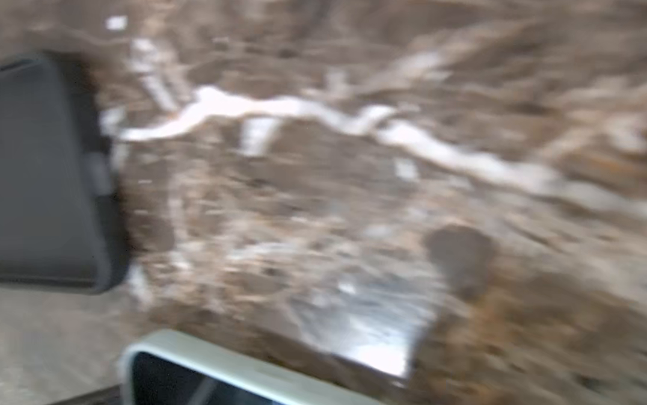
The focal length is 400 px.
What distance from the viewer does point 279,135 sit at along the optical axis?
0.320 feet

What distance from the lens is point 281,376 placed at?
0.366 feet

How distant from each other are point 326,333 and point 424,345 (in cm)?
2.6

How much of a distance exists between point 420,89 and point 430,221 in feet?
0.082

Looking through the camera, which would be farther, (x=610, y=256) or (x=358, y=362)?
(x=358, y=362)

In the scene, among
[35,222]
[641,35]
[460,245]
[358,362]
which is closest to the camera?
[641,35]

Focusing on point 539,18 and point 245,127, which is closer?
point 539,18

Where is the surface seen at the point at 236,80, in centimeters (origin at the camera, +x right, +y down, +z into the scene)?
(-2.0, -2.7, 10.1)

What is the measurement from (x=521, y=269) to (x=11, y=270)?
0.192 metres

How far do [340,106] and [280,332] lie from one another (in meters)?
0.060

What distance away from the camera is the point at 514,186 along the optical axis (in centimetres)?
7.1

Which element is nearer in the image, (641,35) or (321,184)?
(641,35)

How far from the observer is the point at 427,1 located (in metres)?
0.073

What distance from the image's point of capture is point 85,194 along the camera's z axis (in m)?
0.135

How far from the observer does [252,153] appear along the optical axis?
10.3 cm

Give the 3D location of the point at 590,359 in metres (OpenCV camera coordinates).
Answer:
(0.051, 0.028, 0.070)

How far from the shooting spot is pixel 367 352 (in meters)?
0.098

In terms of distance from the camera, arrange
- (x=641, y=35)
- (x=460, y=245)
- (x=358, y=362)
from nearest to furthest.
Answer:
(x=641, y=35) < (x=460, y=245) < (x=358, y=362)

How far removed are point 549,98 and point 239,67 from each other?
0.068 meters

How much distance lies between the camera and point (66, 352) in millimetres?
178

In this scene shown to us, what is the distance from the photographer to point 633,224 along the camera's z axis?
0.062 m

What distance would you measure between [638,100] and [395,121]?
0.043 meters

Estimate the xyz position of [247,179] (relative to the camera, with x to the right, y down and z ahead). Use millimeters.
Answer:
(-18, -5, 106)
